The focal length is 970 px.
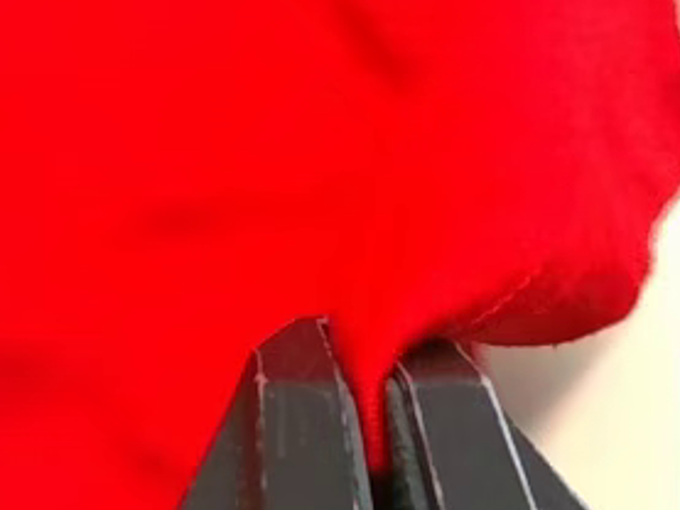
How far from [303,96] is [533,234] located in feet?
0.288

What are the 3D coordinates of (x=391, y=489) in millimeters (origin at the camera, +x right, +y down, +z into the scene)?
(4, 17, 70)

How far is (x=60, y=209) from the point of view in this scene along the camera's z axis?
15.1 centimetres

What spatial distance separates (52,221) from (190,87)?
0.040 metres

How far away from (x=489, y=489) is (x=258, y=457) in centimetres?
1.6

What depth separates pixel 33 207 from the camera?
150mm

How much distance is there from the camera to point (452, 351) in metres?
0.082

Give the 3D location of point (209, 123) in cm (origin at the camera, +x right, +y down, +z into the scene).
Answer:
(-2.3, -2.3, 17.0)

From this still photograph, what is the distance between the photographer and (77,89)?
0.546 feet

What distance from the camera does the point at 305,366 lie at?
7.6 cm

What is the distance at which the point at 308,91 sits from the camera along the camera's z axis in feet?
0.591

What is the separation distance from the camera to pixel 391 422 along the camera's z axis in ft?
0.239

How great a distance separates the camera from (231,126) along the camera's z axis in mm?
171

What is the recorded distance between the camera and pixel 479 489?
0.218ft

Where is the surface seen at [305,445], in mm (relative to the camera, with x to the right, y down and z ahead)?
(-3, 13, 68)

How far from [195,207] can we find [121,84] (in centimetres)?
2.9

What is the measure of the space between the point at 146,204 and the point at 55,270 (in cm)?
2.0

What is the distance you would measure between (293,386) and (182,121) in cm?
10.4
